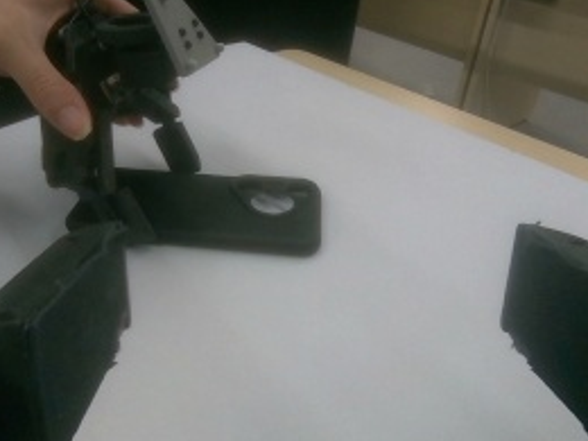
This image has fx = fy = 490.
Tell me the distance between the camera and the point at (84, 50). The camera is 26.4 centimetres from the point at (84, 50).
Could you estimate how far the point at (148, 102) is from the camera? The camera is 31.4 centimetres from the point at (148, 102).
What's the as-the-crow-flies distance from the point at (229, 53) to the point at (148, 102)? That's roughly 34.6 centimetres.
